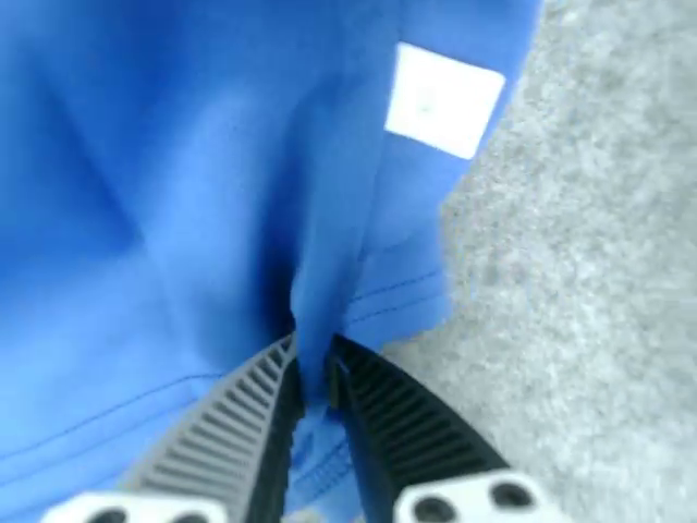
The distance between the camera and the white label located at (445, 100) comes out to 14.5 cm.
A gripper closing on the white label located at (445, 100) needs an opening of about 3.1 cm.
